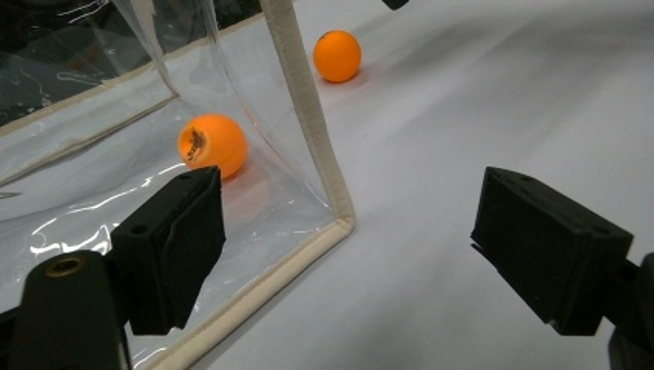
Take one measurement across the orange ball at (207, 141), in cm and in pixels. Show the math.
Actual size: about 4.0 cm
Opposite edges: (181, 133), (246, 154)
Size in the image = sqrt((246 - 181)^2 + (154 - 133)^2) = 68 px
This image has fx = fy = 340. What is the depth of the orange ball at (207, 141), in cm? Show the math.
Depth = focal length * actual size / size in the image = 340 * 4.0 / 68 = 20.0 cm
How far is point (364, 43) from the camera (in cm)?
33.2
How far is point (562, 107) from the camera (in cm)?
21.3
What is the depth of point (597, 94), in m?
0.215
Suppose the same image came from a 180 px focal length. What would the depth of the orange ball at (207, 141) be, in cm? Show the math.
Depth = focal length * actual size / size in the image = 180 * 4.0 / 68 = 10.6 cm
